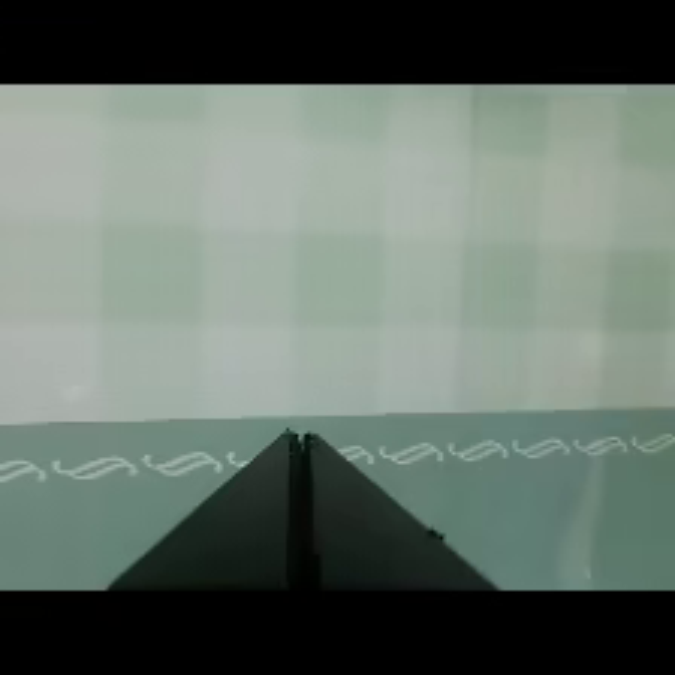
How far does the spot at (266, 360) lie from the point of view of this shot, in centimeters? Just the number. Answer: 31.0
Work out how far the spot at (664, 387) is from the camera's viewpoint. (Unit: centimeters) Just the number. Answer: 37.4
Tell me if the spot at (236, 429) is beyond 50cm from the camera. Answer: No
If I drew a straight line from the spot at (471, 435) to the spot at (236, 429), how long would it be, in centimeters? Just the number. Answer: 11.4
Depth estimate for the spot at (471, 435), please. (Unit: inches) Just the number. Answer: 13.6
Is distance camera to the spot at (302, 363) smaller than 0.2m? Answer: No
